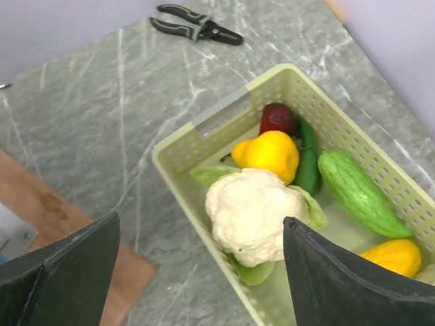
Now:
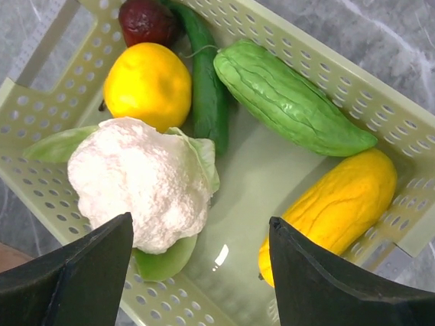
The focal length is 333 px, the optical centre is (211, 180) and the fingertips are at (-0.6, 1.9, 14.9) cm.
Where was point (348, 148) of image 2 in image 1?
[395, 233]
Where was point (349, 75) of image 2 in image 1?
[411, 188]
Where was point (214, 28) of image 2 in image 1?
[317, 137]
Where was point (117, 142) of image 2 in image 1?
[264, 182]
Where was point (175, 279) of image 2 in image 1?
[250, 290]
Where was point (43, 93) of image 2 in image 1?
[201, 138]
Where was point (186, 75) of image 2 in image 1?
[298, 158]
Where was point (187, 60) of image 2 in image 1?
[299, 150]
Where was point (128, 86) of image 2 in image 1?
[269, 152]
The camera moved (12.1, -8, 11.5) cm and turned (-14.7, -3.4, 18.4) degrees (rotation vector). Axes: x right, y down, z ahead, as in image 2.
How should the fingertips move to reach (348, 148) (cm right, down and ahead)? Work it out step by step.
Same point in image 1: (395, 233)
Lens distortion: small
Corrected for the turn = (395, 233) rotated by (14.7, 3.4, -18.4) degrees = (418, 81)
Shift in x = 418 - 348 = 70 px
Pixels from centre = 418 - 211 = 207 px
Depth = (focal length × move right - pixels from centre × move ahead) / shift = (333 × 12.1 - 207 × 11.5) / 70 = (4029.3 - 2380.5) / 70 = 1648.8 / 70 = 23.6 cm
Right of the camera = (x - centre x) × depth / focal length = (348 - 211) × 23.6 / 333 = 9.7 cm
Down from the camera = (y - centre y) × depth / focal length = (148 - 180) × 23.6 / 333 = -2.3 cm
Offset = (right, down, depth) - fingertips = (9.7, -2.3, 23.6) - (-0.6, 1.9, 14.9) = (10.3, -4.2, 8.7) cm
Would the fingertips close on that exact spot? no
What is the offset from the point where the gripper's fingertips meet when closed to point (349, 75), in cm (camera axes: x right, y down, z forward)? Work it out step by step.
Same point in image 1: (411, 188)
Lens distortion: small
Corrected for the turn = (411, 188) rotated by (14.7, 3.4, -18.4) degrees = (428, 27)
Shift in x = 428 - 349 = 79 px
Pixels from centre = 428 - 211 = 217 px
Depth = (focal length × move right - pixels from centre × move ahead) / shift = (333 × 12.1 - 217 × 11.5) / 79 = (4029.3 - 2495.5) / 79 = 1533.8 / 79 = 19.4 cm
Right of the camera = (x - centre x) × depth / focal length = (349 - 211) × 19.4 / 333 = 8.0 cm
Down from the camera = (y - centre y) × depth / focal length = (75 - 180) × 19.4 / 333 = -6.1 cm
Offset = (right, down, depth) - fingertips = (8.0, -6.1, 19.4) - (-0.6, 1.9, 14.9) = (8.6, -8.0, 4.5) cm
Would the fingertips close on that exact spot? no
